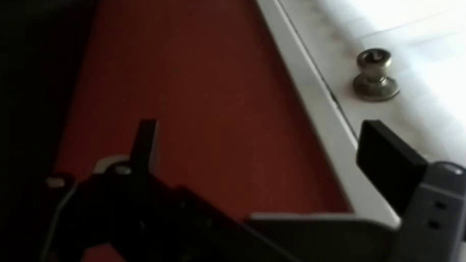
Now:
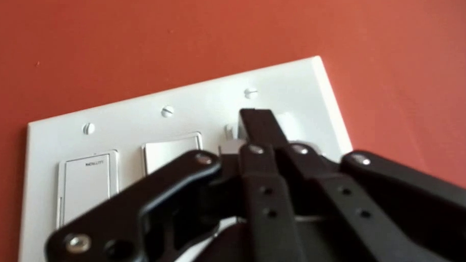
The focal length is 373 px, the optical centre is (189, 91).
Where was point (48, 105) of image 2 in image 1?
out of view
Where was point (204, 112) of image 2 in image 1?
out of view
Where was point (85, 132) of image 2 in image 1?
out of view
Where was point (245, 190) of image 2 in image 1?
on the gripper
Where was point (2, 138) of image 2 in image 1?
out of view
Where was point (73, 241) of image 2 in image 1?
on the gripper
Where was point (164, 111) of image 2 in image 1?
out of view
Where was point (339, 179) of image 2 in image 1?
on the gripper
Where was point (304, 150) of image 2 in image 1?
on the gripper
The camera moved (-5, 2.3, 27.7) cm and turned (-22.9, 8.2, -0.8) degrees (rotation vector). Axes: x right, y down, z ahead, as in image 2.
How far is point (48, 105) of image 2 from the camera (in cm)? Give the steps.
Match in image 1: out of view, so can't triangulate
Depth ≈ 22.7 cm
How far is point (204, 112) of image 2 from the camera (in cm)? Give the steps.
Match in image 1: out of view, so can't triangulate
Depth ≈ 20.0 cm
